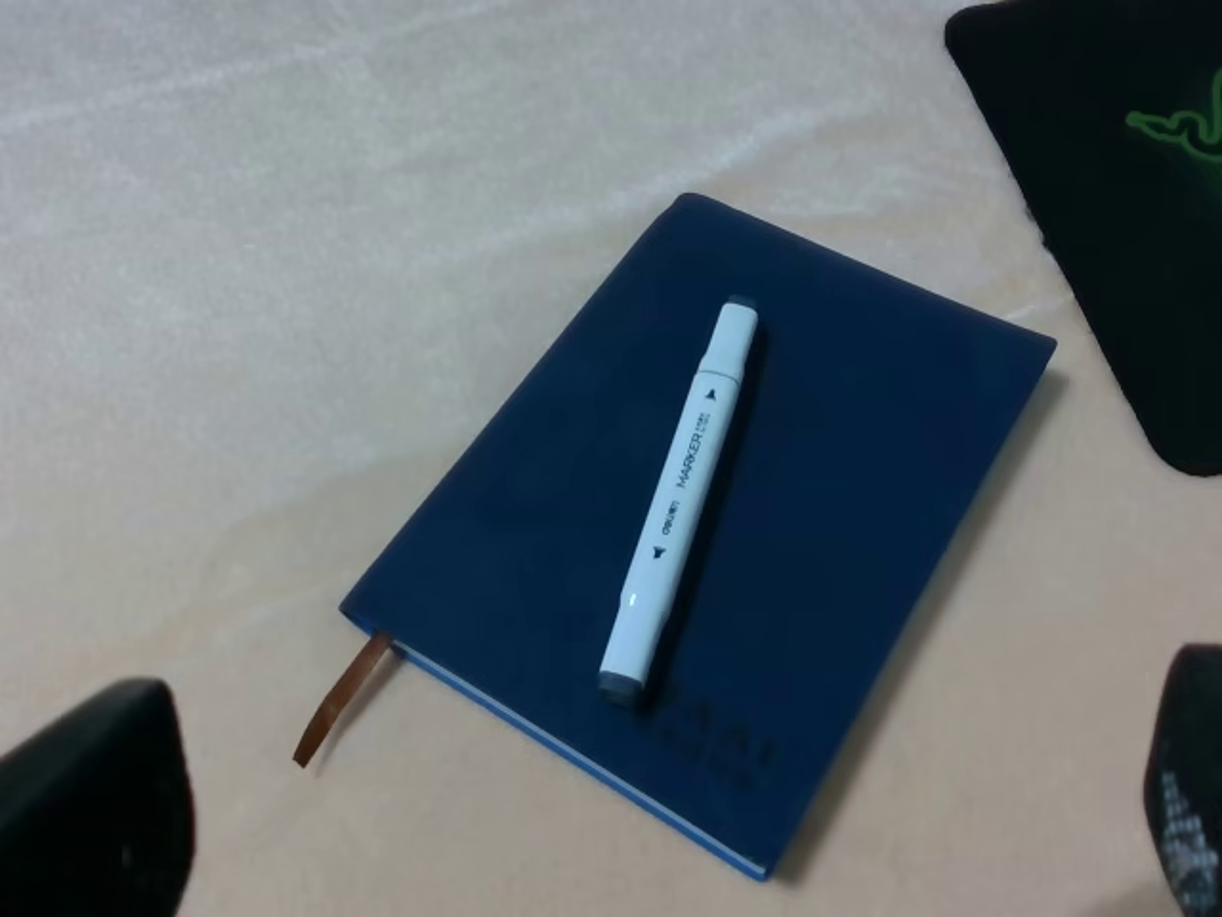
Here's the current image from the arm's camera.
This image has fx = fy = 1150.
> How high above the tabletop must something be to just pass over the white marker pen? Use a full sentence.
Measured up from the tabletop, the highest point of the white marker pen is at 2.5 centimetres.
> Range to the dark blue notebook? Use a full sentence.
The estimated depth of the dark blue notebook from the camera is 39.4 centimetres.
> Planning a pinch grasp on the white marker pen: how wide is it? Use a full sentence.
A grasp on the white marker pen requires a jaw opening of about 1.6 centimetres.
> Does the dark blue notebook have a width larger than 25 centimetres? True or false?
False.
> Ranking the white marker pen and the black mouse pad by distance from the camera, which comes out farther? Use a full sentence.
Out of the white marker pen and the black mouse pad, the one further from the camera is the black mouse pad.
